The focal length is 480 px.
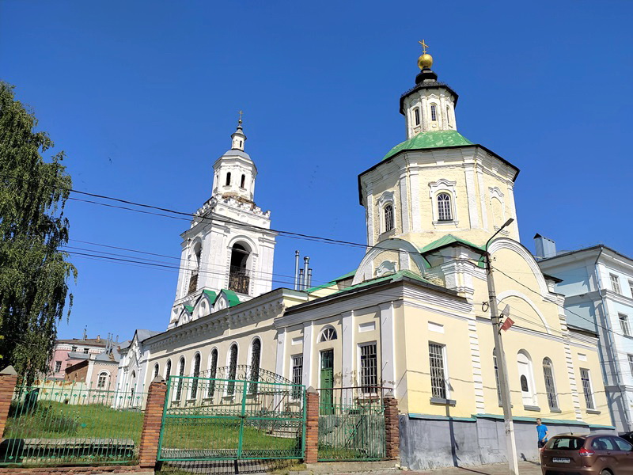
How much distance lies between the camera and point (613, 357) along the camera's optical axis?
29.5 meters

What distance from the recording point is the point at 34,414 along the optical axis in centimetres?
1016

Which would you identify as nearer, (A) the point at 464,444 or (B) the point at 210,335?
(A) the point at 464,444

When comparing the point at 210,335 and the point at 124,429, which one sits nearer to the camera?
the point at 124,429

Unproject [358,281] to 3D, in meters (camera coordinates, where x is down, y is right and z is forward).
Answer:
(2.14, 2.02, 23.25)

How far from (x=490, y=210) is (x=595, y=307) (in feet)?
42.5

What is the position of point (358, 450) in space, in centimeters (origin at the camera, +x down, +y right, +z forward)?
(644, 128, 1441)

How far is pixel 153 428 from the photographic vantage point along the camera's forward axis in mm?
11242

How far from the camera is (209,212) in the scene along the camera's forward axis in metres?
34.2

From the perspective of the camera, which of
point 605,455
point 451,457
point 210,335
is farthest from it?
point 210,335

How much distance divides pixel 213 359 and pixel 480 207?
1691cm

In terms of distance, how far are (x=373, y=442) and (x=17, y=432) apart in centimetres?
957

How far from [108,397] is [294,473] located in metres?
5.06

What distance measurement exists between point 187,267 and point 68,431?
2591cm

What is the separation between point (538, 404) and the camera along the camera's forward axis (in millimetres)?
20312

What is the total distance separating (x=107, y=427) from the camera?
35.6 feet

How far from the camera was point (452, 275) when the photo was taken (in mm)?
19297

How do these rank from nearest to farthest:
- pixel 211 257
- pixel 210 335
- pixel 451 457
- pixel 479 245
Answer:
pixel 451 457 → pixel 479 245 → pixel 210 335 → pixel 211 257

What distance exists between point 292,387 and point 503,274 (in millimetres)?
10422

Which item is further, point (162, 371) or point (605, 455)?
point (162, 371)

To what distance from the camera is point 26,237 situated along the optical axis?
61.8 feet

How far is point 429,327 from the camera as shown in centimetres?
1745

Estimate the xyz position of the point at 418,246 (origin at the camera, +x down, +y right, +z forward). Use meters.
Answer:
(0.43, 4.84, 22.56)
